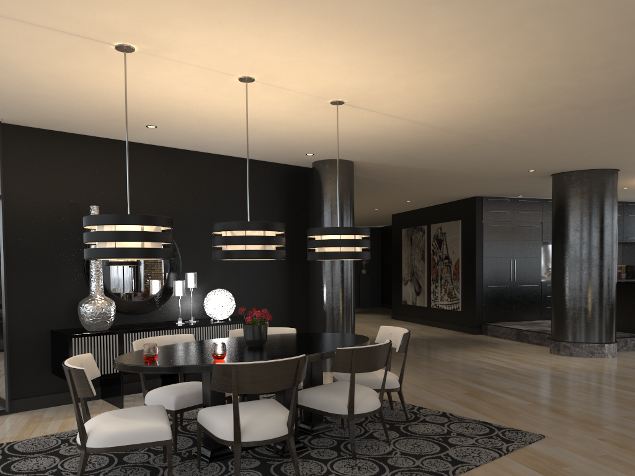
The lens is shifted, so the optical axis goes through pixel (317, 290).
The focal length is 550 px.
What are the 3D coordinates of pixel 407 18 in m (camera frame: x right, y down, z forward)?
(0.50, -1.52, 3.05)

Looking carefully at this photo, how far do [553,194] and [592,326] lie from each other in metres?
2.05

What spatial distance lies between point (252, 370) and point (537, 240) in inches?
374

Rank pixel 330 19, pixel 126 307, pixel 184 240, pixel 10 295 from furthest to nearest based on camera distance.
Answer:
pixel 184 240
pixel 126 307
pixel 10 295
pixel 330 19

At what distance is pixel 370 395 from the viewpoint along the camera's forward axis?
4032 mm

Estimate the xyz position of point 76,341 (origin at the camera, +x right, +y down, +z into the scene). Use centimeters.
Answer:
(-220, 46, 500)

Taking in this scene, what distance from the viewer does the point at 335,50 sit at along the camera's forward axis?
349cm

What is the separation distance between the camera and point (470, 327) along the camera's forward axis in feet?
36.1

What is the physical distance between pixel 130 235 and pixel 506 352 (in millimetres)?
6863

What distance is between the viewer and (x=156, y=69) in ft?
12.4

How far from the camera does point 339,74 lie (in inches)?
155

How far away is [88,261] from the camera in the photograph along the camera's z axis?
5.61m

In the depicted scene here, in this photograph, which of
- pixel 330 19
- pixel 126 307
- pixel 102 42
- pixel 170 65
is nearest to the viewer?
pixel 330 19

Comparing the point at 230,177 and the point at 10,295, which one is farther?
the point at 230,177

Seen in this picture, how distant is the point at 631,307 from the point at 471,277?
290 cm

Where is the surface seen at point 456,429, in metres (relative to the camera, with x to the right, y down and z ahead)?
(1.14, 1.14, 4.47)

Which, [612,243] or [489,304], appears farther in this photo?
[489,304]

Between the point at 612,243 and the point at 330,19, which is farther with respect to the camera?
the point at 612,243

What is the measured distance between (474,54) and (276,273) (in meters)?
4.15

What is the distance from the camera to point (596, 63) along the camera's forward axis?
3763 millimetres

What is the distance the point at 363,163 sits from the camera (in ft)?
24.0

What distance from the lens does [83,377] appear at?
10.1 ft

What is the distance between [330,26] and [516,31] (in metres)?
1.11
